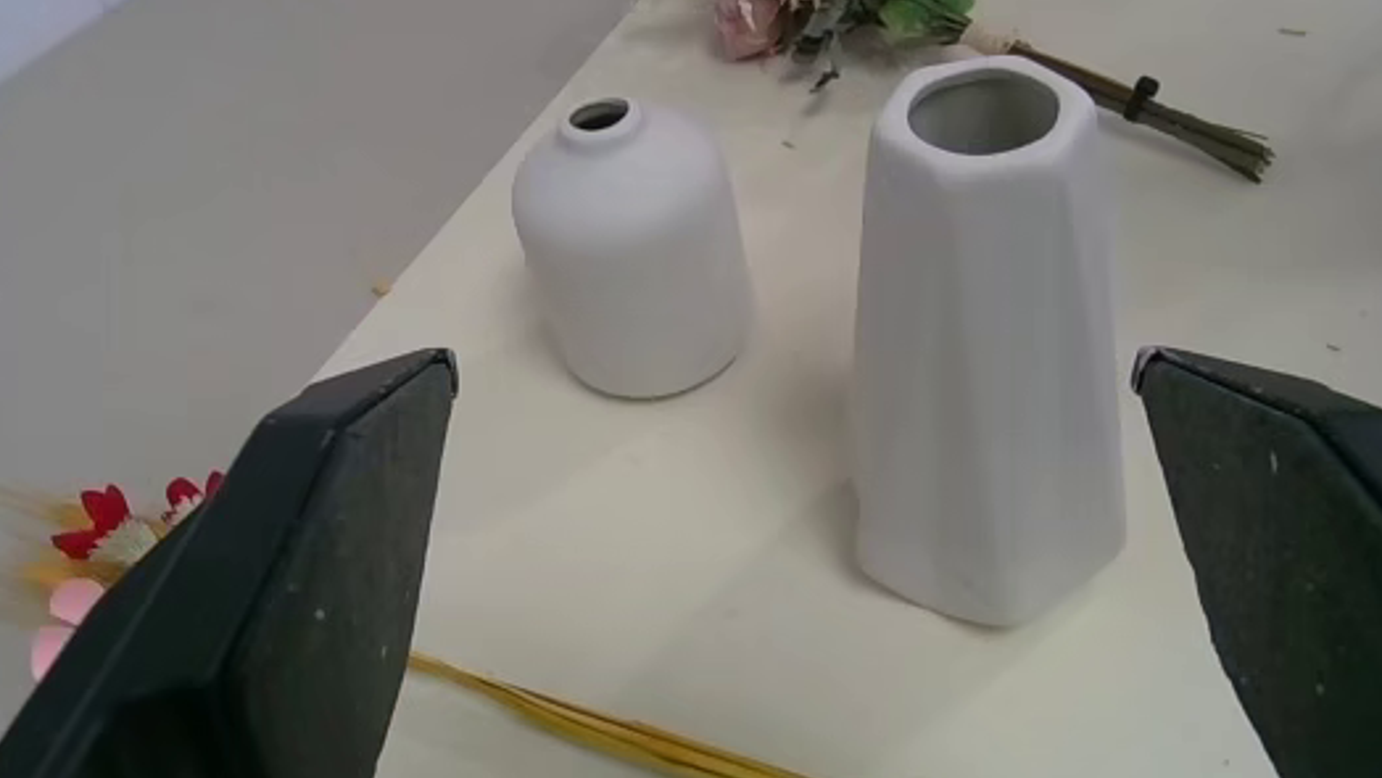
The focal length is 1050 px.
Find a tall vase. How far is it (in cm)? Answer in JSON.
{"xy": [990, 381], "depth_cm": 21.0}
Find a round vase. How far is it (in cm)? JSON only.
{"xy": [626, 222], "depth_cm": 27.6}
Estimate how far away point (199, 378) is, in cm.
37.0
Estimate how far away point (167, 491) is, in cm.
33.1
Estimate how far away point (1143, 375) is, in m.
0.10
